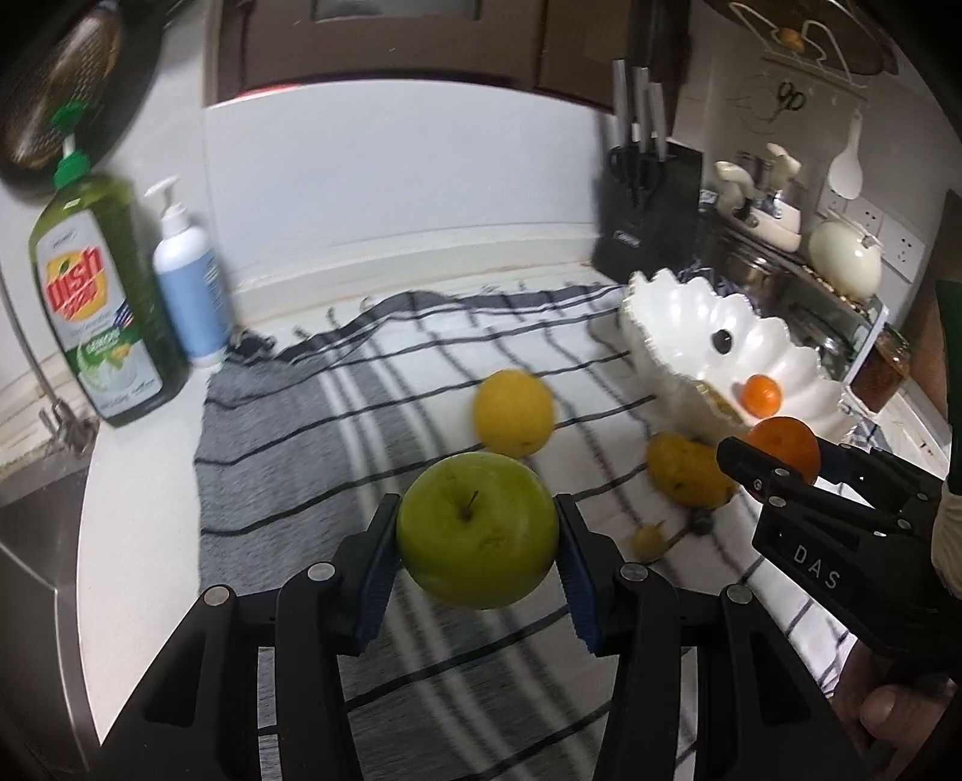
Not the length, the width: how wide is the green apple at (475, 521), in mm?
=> ~44 millimetres.
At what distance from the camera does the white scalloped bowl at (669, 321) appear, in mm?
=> ~377 millimetres.
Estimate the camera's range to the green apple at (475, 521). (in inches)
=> ~3.5 inches.
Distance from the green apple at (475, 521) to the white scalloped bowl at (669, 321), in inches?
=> ~15.1 inches.
